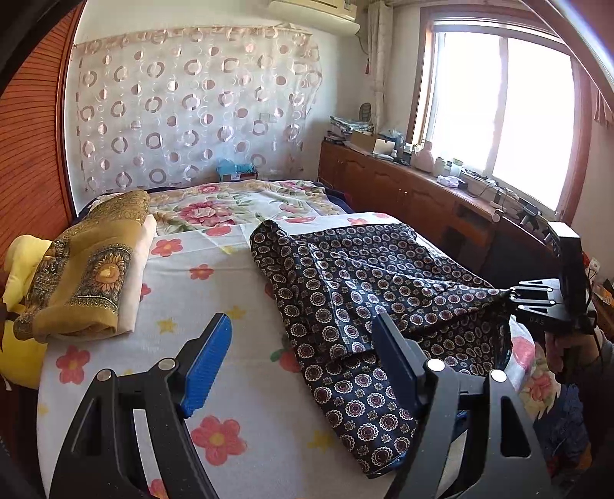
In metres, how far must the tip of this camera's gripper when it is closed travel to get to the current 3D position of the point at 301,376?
0.092

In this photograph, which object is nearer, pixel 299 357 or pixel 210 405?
pixel 210 405

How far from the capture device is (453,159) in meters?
1.279

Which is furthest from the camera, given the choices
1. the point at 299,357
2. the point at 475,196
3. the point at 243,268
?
the point at 475,196

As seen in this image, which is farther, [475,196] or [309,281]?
[475,196]

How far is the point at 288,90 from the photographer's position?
1644 millimetres

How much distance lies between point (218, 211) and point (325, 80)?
1680 mm

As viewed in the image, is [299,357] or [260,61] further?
[260,61]

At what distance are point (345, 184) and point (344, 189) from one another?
1.70 inches

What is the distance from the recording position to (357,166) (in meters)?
1.741

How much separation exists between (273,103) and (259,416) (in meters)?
2.096

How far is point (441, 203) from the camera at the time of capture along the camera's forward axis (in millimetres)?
1169

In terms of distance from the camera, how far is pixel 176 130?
1.464m

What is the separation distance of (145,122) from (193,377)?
201.2 cm

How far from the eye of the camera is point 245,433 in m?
0.140

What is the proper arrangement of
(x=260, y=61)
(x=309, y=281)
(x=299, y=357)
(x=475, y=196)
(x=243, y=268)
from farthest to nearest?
(x=260, y=61), (x=475, y=196), (x=243, y=268), (x=309, y=281), (x=299, y=357)

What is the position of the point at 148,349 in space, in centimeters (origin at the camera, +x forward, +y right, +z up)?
(18.2, -14.8, -8.9)

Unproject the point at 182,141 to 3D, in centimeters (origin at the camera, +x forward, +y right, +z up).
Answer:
(153.6, -94.4, 92.5)

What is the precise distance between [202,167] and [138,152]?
583 millimetres

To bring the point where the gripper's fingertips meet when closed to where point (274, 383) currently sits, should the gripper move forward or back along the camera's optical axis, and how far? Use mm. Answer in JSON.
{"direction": "forward", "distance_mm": 51}

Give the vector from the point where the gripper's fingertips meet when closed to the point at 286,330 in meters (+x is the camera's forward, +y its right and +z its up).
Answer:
(0.091, -0.014, -0.035)

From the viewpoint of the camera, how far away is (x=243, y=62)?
135.4cm

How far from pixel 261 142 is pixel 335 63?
1.081 m

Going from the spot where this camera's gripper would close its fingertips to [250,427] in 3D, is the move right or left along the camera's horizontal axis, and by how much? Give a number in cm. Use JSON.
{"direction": "left", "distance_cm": 3.9}

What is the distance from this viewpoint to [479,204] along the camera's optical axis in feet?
3.348

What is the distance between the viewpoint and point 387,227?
0.423 meters

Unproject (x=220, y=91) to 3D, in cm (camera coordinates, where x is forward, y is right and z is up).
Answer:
(143.7, -63.2, 130.5)
